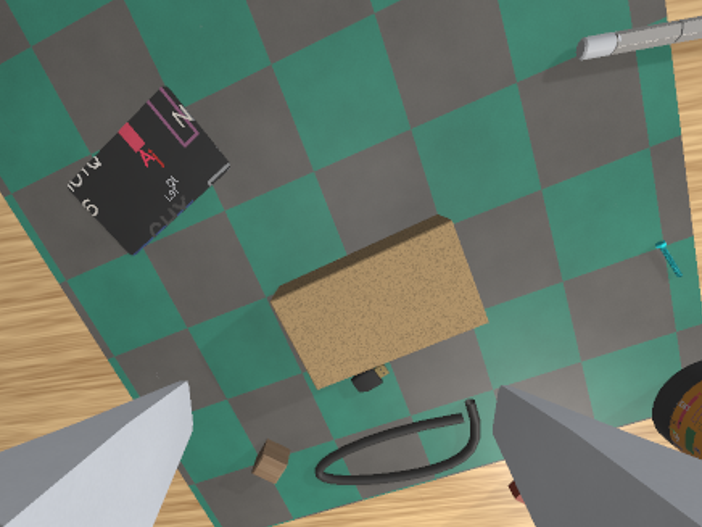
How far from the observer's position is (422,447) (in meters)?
0.267

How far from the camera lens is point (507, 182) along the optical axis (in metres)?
0.231

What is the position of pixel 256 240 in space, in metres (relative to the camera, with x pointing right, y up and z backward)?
(-0.058, 0.012, -0.235)

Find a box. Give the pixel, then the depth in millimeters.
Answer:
[380, 302], 209 millimeters

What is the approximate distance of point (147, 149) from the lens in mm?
222

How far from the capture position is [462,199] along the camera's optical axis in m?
0.232

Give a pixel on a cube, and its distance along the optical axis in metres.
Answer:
[271, 461], 0.246 metres

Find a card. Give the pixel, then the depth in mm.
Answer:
[148,171], 225 mm

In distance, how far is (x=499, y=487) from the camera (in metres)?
0.275

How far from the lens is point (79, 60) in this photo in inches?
8.41

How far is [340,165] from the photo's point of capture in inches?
8.94

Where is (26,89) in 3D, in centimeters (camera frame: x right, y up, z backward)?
(-18.1, 9.4, -21.6)

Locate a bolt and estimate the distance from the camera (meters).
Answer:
(668, 257), 0.238 meters

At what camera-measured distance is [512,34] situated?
21.6cm

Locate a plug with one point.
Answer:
(369, 379)
